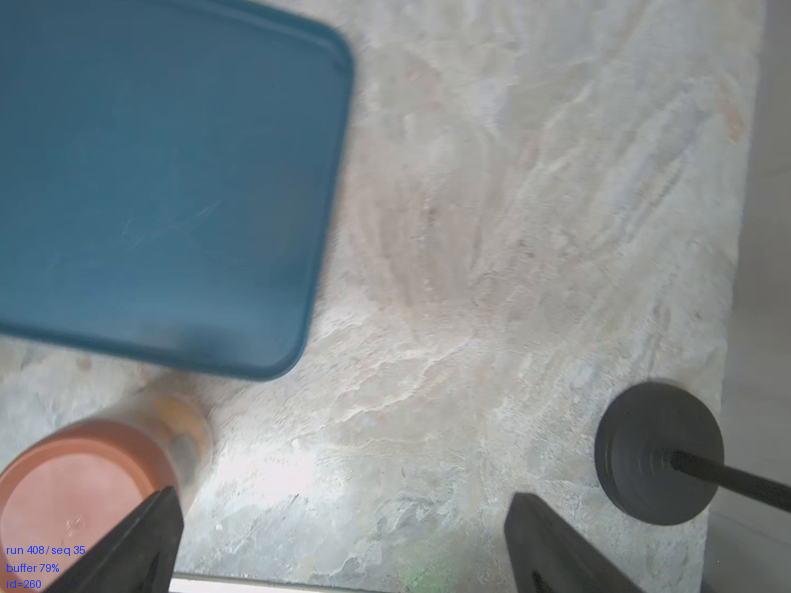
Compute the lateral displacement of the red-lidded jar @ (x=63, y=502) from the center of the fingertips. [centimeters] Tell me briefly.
Should be 12.9 cm left.
